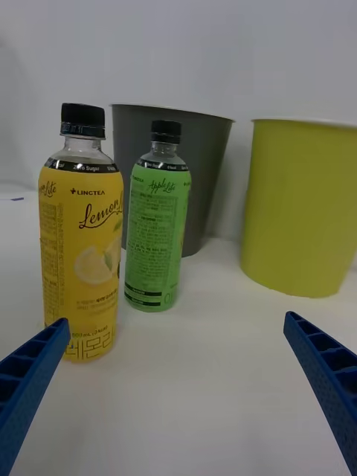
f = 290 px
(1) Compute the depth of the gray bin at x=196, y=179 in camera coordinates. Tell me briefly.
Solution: It's roughly 44 centimeters from the lens.
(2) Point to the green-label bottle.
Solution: x=155, y=219
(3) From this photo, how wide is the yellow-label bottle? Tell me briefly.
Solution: Around 6 centimeters across.
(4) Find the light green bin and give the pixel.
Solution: x=301, y=212
